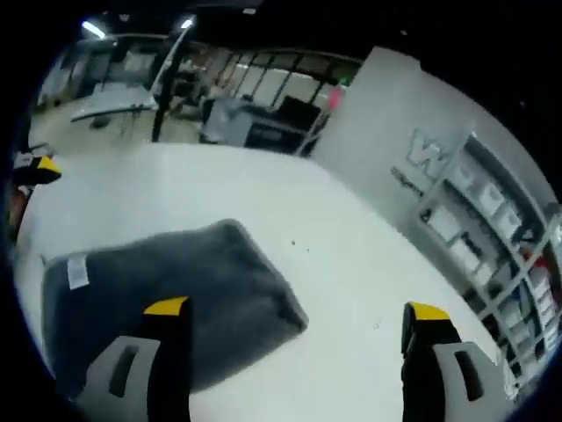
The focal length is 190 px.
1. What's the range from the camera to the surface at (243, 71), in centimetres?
About 393 centimetres.
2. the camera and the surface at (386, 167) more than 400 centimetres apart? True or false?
False.
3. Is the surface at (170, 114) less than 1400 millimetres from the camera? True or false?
False.
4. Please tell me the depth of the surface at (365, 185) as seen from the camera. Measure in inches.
About 95 inches.
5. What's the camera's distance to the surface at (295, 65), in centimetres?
About 315 centimetres.
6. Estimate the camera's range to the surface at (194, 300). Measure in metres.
About 0.16 metres.
